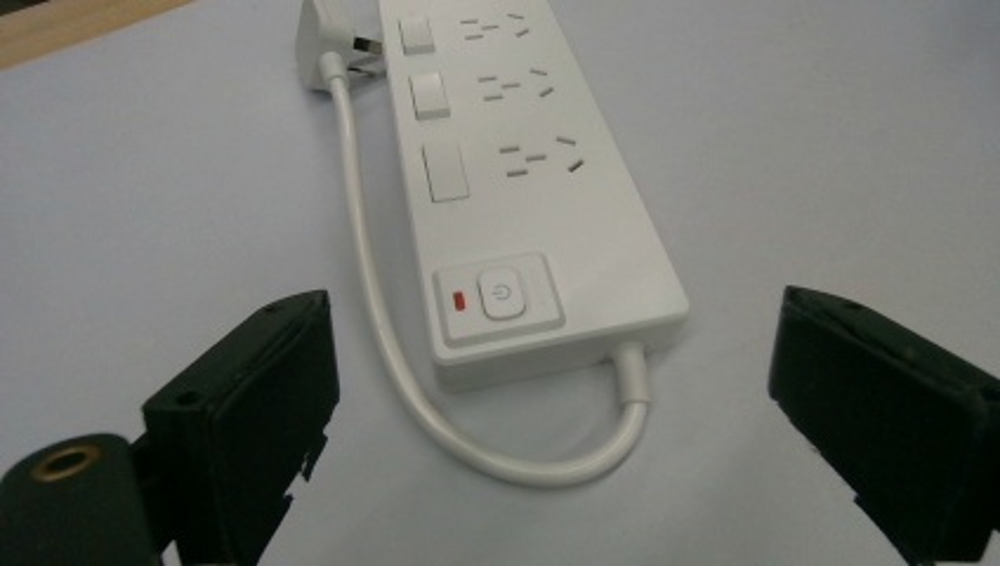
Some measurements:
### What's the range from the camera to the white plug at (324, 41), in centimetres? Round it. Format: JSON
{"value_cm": 23}

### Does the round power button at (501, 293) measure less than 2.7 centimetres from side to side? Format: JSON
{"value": true}

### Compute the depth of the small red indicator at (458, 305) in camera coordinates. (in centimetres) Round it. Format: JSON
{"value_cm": 16}

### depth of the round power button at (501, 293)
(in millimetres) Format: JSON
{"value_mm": 164}

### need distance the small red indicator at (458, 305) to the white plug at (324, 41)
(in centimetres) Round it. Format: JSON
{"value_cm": 15}

